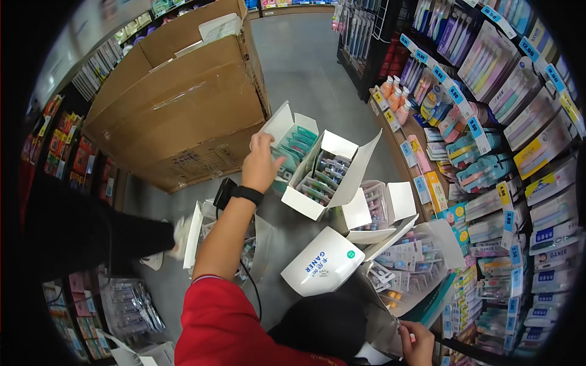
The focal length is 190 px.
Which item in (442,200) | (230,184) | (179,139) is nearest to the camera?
(230,184)

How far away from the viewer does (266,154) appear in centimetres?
38.6

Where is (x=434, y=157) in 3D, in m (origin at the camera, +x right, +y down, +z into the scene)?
(0.517, -0.112, 0.619)

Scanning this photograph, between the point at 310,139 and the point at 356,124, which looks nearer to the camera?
the point at 310,139

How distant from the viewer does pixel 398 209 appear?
444mm

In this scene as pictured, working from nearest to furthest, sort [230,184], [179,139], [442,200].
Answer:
[230,184], [179,139], [442,200]

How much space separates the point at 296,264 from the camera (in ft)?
1.393

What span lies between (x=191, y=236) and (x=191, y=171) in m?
0.341

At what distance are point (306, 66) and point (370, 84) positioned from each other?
49.5 cm

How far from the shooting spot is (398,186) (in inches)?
17.98

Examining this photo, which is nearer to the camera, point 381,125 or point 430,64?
point 430,64

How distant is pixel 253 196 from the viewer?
36.8 centimetres

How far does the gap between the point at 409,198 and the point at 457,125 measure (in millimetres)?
333

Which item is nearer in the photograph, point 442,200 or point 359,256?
point 359,256

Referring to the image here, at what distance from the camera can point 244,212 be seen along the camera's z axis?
0.343 m

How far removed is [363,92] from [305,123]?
53.2cm

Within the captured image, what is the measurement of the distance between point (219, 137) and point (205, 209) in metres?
0.218

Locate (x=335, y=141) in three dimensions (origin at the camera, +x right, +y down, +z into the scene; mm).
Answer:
(84, -125, 525)

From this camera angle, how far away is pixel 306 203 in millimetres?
442

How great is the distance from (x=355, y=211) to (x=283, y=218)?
0.375m

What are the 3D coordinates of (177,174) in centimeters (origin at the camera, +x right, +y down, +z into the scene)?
(-54.4, -4.2, 66.6)

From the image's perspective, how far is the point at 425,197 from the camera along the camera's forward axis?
1.878ft

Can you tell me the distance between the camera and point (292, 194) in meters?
0.449
